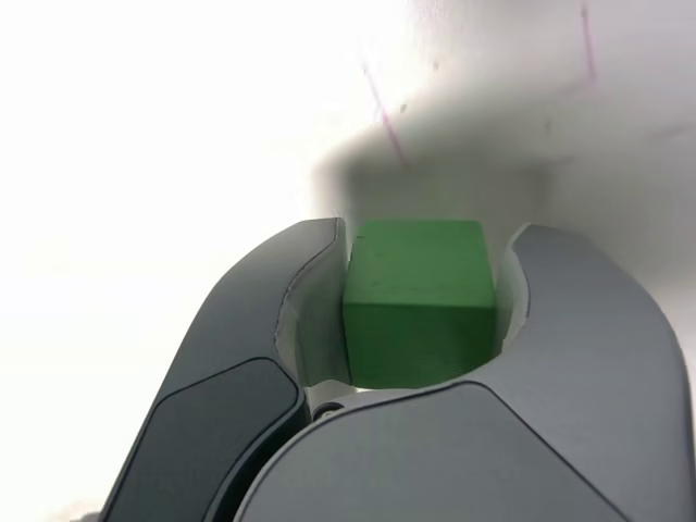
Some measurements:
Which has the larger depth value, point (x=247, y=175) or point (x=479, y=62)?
point (x=247, y=175)
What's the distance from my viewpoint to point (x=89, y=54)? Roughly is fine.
136 mm
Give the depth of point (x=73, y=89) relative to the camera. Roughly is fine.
144 mm
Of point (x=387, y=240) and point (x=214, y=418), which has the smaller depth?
point (x=214, y=418)
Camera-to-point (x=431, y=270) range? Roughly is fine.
114 mm
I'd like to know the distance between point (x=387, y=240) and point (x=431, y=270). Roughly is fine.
18 mm
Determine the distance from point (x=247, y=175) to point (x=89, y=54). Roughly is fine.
62 mm
